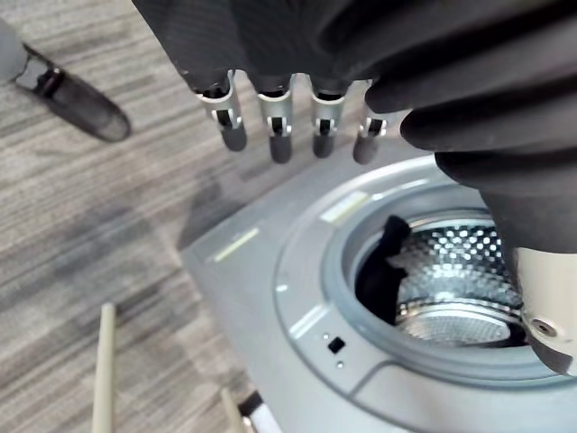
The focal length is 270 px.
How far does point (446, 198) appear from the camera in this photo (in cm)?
46.8

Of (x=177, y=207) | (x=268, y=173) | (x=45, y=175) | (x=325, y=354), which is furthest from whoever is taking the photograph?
(x=268, y=173)

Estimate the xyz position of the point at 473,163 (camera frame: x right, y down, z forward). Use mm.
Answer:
(45, -15, 70)

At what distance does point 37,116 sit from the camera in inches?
16.44

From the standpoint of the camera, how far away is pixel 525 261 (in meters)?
0.072

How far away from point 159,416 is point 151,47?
2.642 ft

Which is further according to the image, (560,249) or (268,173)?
(268,173)

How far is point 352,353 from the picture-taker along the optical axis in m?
0.267

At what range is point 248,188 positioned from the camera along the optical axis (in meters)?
0.645

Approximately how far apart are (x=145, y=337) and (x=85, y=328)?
115 millimetres

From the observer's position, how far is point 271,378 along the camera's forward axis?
0.895ft

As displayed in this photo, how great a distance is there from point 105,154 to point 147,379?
0.500 meters

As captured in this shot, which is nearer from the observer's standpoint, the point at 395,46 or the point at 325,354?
the point at 395,46

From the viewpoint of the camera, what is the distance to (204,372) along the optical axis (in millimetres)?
706

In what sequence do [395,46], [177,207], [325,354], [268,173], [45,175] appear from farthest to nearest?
[268,173] → [177,207] → [45,175] → [325,354] → [395,46]

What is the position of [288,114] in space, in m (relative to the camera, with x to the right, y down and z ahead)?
(-0.004, -0.048, 0.120)

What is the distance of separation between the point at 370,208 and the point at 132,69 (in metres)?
0.474

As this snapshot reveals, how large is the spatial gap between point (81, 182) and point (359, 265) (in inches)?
19.31

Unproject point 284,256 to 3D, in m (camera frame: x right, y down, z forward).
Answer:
(-0.020, 0.050, 0.423)

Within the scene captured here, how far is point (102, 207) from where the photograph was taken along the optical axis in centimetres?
49.4

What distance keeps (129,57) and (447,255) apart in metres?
0.659

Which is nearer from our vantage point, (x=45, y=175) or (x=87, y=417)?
(x=45, y=175)

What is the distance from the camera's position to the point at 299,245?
43.1 cm
